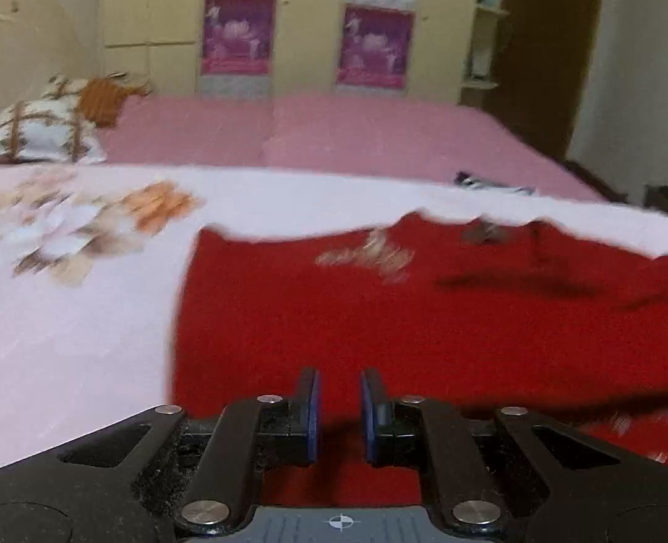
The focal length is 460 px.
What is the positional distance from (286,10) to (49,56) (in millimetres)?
1269

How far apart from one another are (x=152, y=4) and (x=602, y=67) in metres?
3.198

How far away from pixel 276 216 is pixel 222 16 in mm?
2349

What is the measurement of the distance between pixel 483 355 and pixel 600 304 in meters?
0.123

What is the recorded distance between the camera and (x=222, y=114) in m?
1.766

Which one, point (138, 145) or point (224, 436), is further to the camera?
point (138, 145)

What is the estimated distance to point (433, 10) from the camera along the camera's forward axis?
2313mm

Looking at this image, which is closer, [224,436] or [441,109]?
[224,436]

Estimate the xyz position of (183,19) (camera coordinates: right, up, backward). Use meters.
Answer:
(-0.827, 1.372, -2.179)

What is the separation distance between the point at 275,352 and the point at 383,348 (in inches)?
1.99

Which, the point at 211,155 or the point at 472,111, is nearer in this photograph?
the point at 211,155

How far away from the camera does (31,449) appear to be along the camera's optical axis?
6.37 inches

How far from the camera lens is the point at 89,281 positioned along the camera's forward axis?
0.872 ft

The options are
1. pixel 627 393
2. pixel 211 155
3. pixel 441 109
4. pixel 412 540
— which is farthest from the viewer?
pixel 441 109

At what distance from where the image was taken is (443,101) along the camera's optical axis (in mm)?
2634

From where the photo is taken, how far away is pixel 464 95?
2948 mm

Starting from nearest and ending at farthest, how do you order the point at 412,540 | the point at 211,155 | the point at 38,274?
the point at 412,540 < the point at 38,274 < the point at 211,155

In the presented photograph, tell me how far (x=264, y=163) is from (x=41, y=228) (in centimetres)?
96.3

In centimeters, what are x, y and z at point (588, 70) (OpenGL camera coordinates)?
(198.7, 157.3, -300.4)

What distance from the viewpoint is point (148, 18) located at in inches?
84.28

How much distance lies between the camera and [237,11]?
2.205 metres

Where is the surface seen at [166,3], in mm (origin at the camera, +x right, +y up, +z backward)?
(-916, 1456, -2112)

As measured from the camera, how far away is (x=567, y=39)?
285.5 cm
